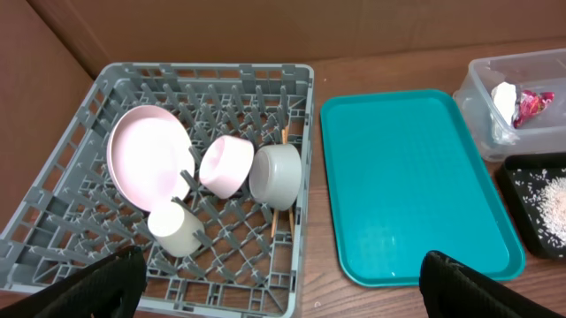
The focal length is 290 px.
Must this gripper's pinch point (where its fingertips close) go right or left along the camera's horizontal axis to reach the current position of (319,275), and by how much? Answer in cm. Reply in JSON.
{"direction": "right", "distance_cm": 6.1}

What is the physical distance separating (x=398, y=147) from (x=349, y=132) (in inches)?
4.17

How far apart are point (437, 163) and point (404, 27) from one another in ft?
1.151

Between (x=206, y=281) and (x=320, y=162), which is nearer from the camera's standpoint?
(x=206, y=281)

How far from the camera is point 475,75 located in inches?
21.99

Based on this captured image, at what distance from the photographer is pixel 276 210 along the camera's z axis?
20.61 inches

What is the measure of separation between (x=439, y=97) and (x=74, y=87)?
3.018 feet

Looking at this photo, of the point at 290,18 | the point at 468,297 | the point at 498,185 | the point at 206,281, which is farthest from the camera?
the point at 290,18

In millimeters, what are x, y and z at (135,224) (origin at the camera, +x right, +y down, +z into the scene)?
(-262, 114, 504)

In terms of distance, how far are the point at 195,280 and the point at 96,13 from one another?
64.1 centimetres

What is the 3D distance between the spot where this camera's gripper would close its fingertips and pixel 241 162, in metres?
0.403

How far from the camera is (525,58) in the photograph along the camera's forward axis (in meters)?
0.588

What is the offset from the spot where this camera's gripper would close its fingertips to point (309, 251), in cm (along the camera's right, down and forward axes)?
(4.6, 13.0, 41.8)

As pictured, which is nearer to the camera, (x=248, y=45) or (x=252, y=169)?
(x=252, y=169)

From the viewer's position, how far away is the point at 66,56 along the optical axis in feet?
2.438

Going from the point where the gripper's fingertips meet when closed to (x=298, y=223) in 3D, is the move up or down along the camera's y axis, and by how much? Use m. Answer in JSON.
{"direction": "down", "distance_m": 0.064}

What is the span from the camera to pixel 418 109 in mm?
652

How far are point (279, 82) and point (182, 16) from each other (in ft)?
0.902

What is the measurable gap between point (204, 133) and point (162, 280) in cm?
29.4

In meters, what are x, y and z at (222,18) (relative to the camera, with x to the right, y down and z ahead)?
(-0.146, -0.330, 0.669)

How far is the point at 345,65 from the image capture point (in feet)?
2.454

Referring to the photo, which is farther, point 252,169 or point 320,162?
point 320,162

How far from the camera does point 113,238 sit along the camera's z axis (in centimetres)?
53.4

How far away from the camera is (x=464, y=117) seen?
2.020ft

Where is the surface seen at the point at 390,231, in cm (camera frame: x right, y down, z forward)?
(19.1, 13.0, 51.8)

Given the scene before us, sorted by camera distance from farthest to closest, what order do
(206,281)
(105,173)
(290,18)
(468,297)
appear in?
(290,18)
(105,173)
(206,281)
(468,297)

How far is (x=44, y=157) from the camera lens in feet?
2.094
